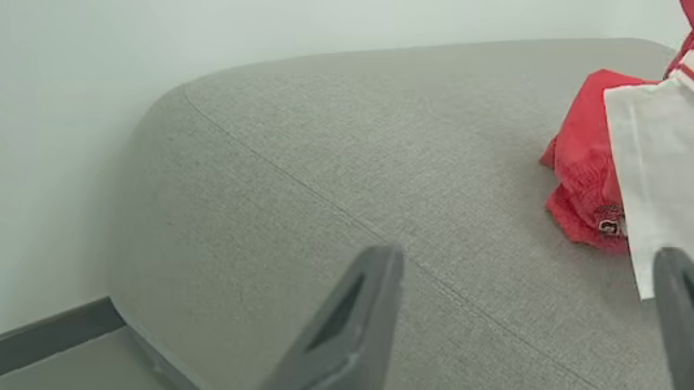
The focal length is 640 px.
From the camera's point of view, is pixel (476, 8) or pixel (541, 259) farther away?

It would be pixel (476, 8).

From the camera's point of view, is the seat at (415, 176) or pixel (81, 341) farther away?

It would be pixel (81, 341).

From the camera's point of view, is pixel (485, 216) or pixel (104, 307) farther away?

It would be pixel (104, 307).

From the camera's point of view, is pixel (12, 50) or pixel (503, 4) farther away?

It would be pixel (503, 4).

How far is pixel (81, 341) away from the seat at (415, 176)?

They're about 0.450 meters apart.

